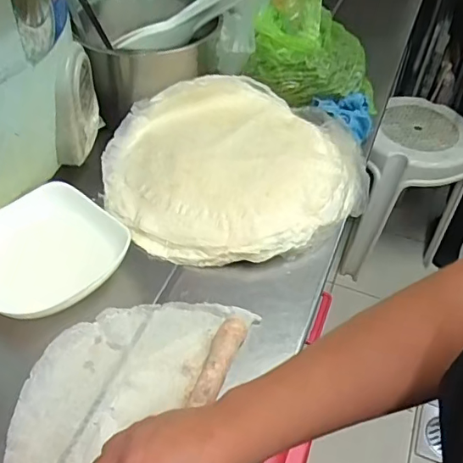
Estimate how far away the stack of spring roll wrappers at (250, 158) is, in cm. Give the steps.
Edge pixels: (100, 170), (365, 170)
Physical size ≈ 30.8 cm
Apparent size = 365 - 100 = 265 px
Focal length ≈ 510 px
Distance from the camera = focal length · physical size / apparent size = 510 · 30.8 / 265 = 59.3 cm
